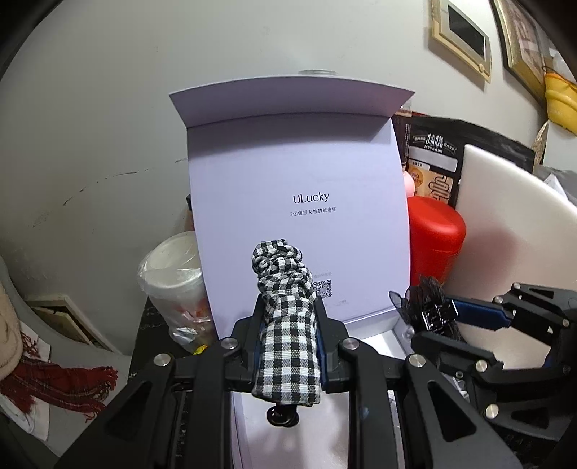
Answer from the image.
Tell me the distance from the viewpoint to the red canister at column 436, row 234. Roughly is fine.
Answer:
0.20 metres.
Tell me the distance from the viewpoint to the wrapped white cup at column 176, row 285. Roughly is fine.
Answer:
0.19 metres.
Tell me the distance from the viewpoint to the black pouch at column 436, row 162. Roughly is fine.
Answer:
0.26 metres.
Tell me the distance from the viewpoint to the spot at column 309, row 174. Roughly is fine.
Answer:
0.20 metres.
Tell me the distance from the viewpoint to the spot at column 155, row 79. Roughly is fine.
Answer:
0.23 metres.
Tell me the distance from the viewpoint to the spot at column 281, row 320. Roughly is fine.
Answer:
0.08 metres.
